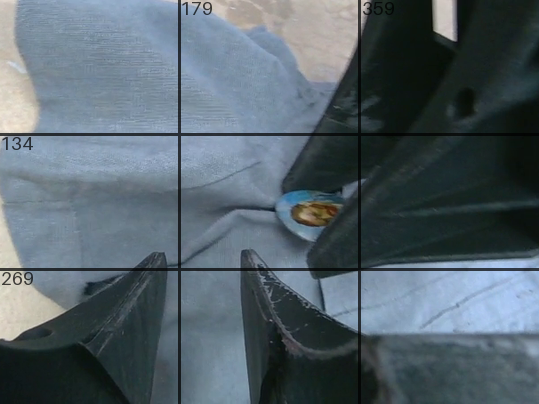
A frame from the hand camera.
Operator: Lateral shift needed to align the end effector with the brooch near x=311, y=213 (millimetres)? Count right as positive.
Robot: 45
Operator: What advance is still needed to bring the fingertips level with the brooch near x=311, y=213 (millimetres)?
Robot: 23
